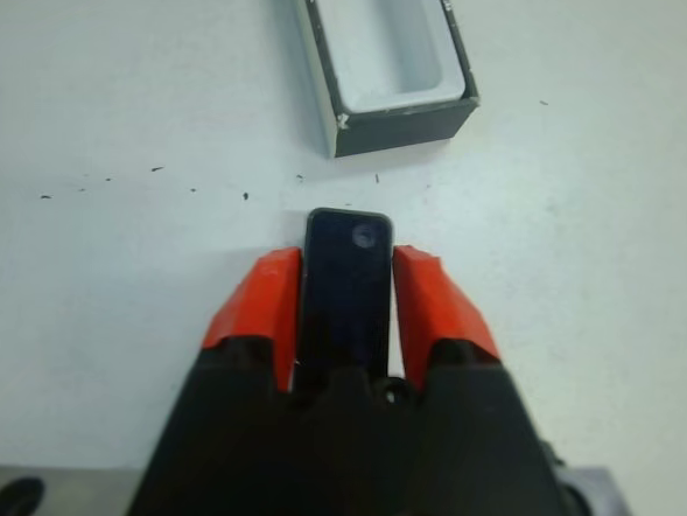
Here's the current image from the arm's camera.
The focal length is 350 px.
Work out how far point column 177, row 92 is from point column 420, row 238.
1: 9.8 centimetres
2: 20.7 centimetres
1
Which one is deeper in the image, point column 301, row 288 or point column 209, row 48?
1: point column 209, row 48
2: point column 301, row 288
1
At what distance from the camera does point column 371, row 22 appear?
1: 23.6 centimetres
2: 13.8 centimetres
2
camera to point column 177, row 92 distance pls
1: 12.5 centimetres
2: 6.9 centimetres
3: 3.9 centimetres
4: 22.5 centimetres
1
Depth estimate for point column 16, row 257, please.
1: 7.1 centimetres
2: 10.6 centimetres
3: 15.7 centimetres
2
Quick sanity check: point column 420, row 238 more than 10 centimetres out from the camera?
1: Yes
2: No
1
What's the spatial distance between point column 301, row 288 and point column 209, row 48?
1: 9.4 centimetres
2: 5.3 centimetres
1
